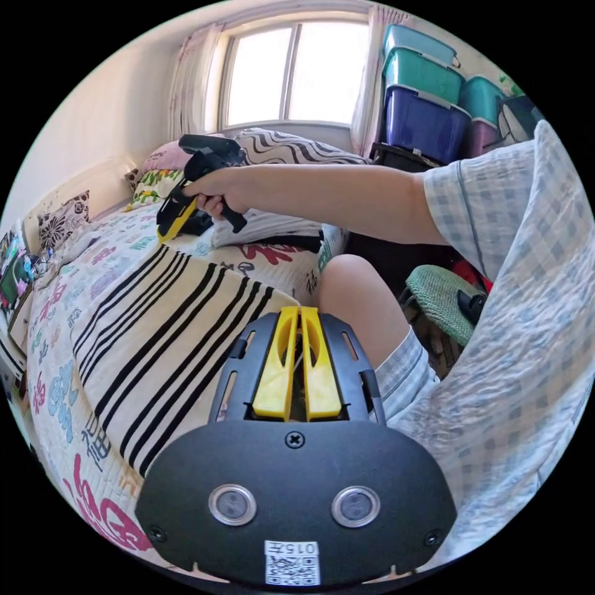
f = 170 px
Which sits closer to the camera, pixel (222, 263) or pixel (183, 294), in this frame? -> Pixel (183, 294).
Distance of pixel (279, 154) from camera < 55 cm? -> No.
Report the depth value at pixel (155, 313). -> 25.9 cm.
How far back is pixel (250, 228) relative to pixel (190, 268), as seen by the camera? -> 7.3 cm.
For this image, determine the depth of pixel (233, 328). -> 27.8 cm.
